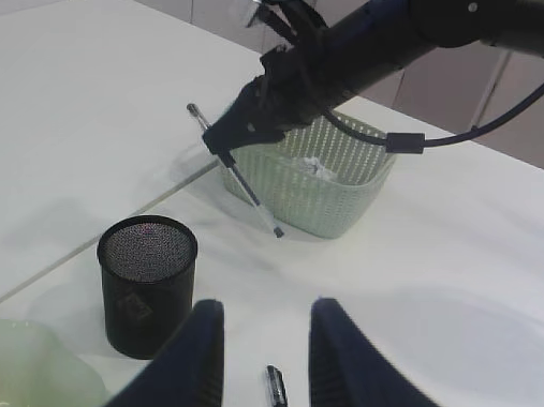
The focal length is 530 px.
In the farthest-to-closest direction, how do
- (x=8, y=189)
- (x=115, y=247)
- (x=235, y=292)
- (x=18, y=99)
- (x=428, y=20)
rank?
1. (x=18, y=99)
2. (x=8, y=189)
3. (x=235, y=292)
4. (x=115, y=247)
5. (x=428, y=20)

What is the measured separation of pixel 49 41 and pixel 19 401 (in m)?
0.74

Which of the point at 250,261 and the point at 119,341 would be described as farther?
the point at 250,261

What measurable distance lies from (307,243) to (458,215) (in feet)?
0.75

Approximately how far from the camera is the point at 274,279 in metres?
0.58

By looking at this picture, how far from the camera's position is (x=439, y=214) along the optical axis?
71.7 centimetres

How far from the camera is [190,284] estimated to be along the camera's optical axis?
1.510ft

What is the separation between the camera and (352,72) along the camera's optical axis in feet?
1.41

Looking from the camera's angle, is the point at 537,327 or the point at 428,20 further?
the point at 537,327

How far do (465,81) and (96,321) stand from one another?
6.128ft

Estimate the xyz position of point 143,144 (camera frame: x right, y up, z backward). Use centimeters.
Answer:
(-18.4, 8.5, -75.0)

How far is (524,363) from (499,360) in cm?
2.6

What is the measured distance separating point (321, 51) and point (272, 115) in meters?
0.07

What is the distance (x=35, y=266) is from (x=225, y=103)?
0.44 m

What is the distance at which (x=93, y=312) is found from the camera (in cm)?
51.0

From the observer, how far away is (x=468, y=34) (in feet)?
1.27

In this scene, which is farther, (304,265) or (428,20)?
(304,265)

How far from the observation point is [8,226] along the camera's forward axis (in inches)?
22.96

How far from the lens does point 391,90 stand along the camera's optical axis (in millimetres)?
2211

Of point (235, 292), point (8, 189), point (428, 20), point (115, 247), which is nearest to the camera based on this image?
point (428, 20)

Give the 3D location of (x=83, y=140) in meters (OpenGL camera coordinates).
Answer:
(-0.264, 0.088, -0.733)

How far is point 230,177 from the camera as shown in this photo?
2.187ft

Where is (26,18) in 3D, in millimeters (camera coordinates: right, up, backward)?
(-481, 363, -1027)
